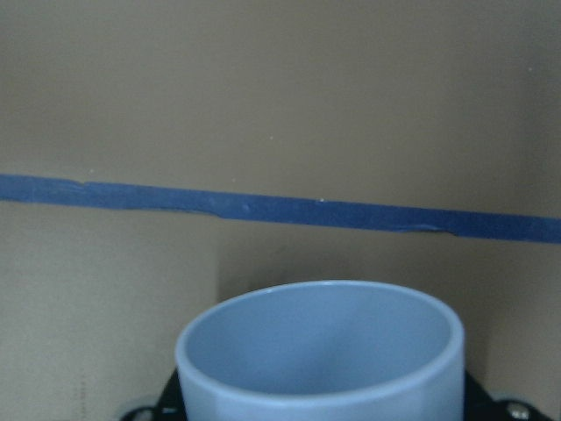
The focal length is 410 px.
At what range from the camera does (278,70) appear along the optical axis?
155 mm

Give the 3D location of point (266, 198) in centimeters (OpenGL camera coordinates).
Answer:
(-0.6, 0.5, -15.7)

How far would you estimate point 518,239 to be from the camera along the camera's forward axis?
0.162m

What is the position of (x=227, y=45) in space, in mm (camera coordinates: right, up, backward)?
(-20, 63, -154)

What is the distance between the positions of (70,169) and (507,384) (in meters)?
0.192

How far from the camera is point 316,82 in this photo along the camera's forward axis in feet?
0.510

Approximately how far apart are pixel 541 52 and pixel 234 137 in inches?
4.88

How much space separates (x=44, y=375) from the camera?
6.21 inches

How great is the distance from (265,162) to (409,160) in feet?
0.184

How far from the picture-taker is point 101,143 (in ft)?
0.505

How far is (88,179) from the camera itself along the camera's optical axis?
0.507ft

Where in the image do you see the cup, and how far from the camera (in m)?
(323,350), 0.153 m

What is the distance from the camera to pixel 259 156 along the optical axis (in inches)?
6.15

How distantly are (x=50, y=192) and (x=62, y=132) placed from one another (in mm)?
23

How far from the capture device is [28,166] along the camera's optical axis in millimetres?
153
